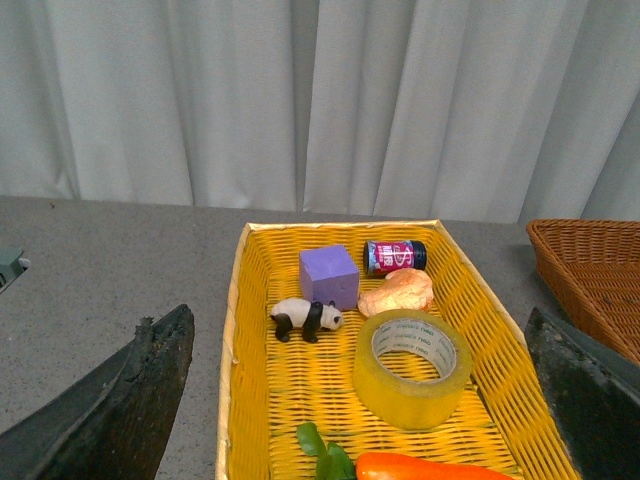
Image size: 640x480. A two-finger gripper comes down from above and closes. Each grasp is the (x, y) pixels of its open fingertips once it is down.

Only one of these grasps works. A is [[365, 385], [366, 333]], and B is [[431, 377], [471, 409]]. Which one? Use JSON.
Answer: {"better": "B", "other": "finger_hits_object"}

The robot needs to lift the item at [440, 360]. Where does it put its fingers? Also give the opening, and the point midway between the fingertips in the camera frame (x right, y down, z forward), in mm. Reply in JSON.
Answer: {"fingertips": [[433, 376], [476, 390]], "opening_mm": 41, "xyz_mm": [132, 134, 389]}

